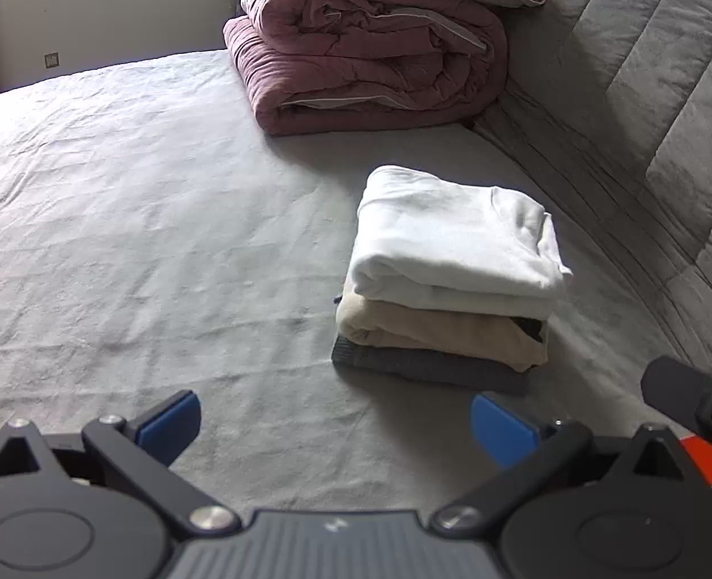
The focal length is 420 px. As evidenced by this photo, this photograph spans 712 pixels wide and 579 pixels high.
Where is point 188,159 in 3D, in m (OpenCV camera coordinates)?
(-0.271, -0.213, 0.628)

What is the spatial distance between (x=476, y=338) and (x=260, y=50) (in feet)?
2.300

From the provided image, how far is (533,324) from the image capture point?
33.9 cm

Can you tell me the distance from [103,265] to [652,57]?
841 millimetres

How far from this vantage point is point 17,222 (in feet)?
1.573

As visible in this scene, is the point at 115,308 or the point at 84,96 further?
the point at 84,96

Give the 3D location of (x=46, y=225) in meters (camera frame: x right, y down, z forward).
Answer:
(-0.439, -0.093, 0.481)

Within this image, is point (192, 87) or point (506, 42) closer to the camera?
point (506, 42)

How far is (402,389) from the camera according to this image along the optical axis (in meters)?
0.385

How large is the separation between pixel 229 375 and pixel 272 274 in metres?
0.137

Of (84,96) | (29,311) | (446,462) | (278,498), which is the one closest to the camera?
(278,498)

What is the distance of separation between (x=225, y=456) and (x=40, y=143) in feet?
2.512

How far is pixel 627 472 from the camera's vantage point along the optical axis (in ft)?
0.228

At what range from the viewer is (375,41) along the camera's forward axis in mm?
660

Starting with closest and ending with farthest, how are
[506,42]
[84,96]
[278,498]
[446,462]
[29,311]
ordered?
1. [278,498]
2. [446,462]
3. [29,311]
4. [506,42]
5. [84,96]

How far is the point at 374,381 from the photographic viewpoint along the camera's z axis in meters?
0.387

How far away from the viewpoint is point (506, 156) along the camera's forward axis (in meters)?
0.732

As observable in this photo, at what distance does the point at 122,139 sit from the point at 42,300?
1.335 ft

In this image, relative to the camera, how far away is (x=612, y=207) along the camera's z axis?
0.563 metres

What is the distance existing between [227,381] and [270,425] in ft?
0.195

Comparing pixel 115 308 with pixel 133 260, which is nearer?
pixel 115 308

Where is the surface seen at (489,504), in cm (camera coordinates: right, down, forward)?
(2.4, 3.7, 6.4)

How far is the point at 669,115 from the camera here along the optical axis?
45.7 cm
